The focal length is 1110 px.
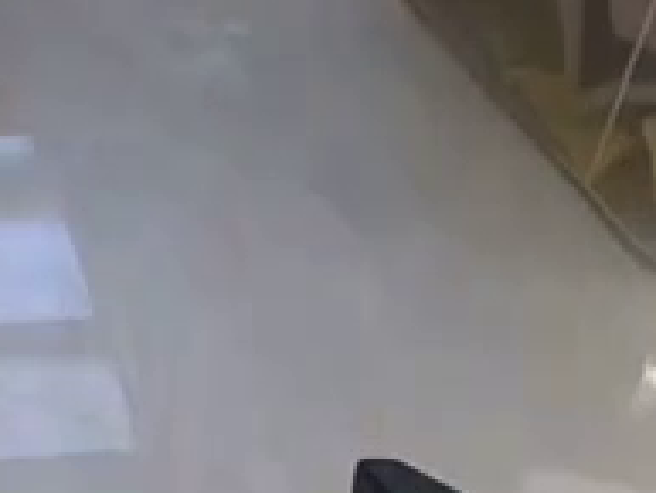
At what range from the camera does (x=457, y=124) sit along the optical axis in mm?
378

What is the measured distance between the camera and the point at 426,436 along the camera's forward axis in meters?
0.259

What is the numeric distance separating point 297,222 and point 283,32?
0.375ft

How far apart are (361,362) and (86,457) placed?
76 mm

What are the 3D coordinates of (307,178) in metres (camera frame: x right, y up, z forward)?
(-0.007, 0.020, 0.332)

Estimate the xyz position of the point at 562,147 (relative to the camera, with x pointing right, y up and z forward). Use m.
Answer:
(0.067, 0.029, 0.362)

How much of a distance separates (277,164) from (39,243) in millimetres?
84

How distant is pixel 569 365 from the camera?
292mm

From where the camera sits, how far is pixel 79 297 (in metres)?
0.266

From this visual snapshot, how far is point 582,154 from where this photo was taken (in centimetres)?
35.3

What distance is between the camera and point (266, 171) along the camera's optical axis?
0.331 meters

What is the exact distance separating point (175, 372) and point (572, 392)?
0.315 ft

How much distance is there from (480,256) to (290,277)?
0.057 metres

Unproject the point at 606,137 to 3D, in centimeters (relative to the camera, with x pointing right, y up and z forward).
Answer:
(7.5, 3.0, 34.4)

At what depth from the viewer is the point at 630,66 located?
1.095ft

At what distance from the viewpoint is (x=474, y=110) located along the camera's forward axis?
0.388 metres

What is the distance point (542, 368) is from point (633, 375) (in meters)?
0.023

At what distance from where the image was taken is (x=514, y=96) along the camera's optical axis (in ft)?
1.256
